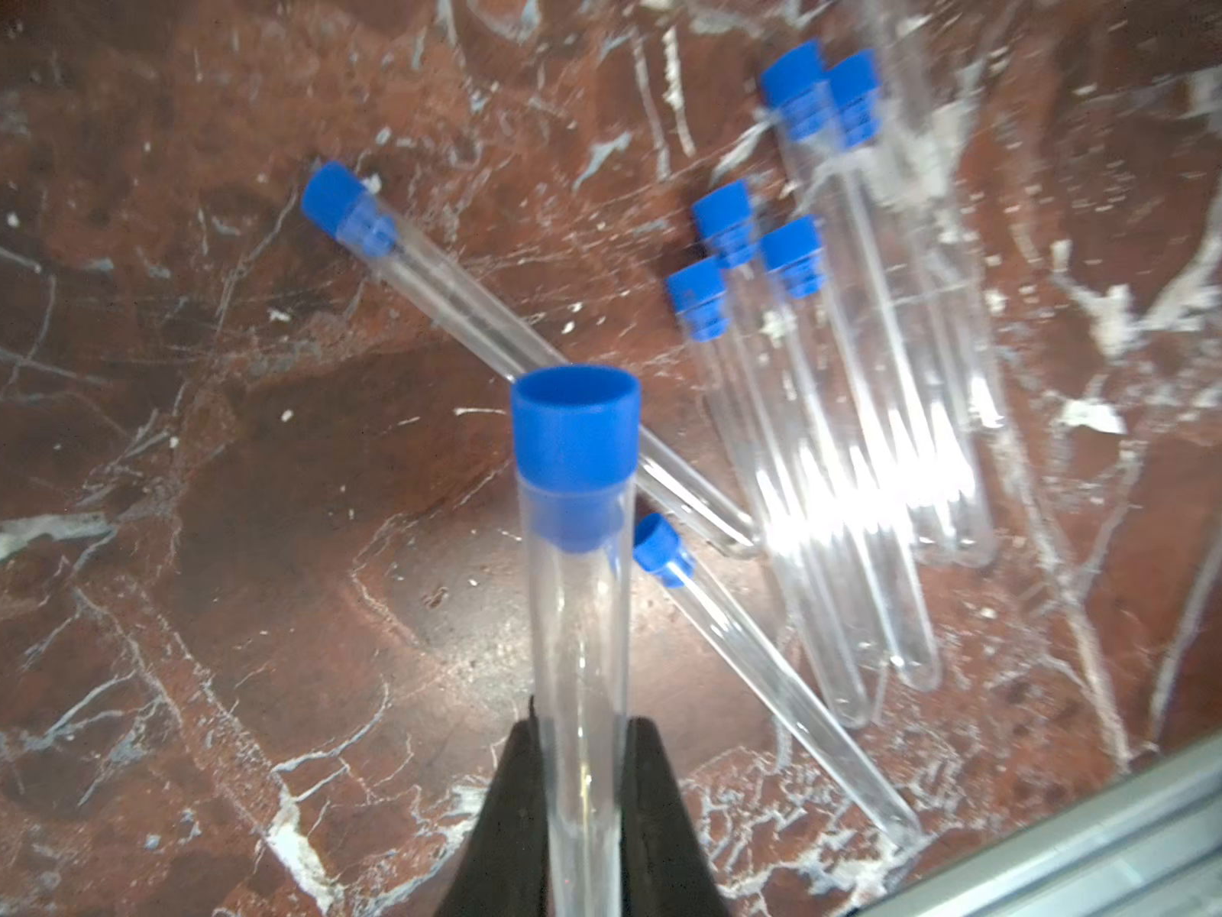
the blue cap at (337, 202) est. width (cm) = 1.4
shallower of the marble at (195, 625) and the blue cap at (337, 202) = blue cap
